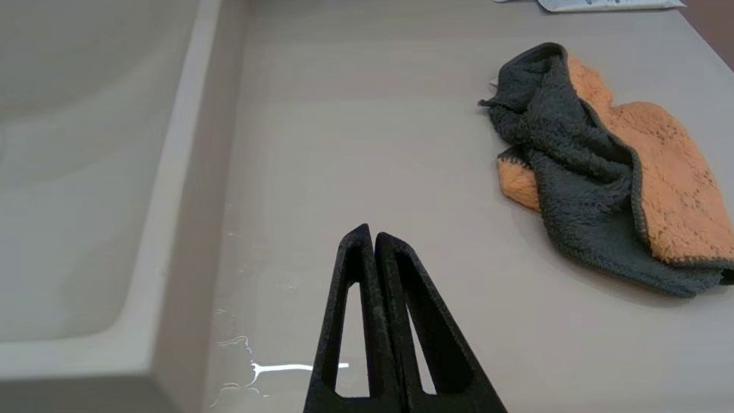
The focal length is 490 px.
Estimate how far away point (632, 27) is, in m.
0.380
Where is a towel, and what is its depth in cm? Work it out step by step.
Position in the image: (603, 166)
Opposite edges: (505, 65), (712, 286)
Apparent span = √((712 − 505)² + (286 − 65)²) = 303 px
True span ≈ 17.4 cm
Distance = focal length × true span ÷ apparent span = 490 × 17.4 ÷ 303 = 28.1 cm
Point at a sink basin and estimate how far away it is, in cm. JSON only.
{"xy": [34, 94], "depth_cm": 38.9}
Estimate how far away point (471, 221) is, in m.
0.281
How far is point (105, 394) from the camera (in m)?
0.194
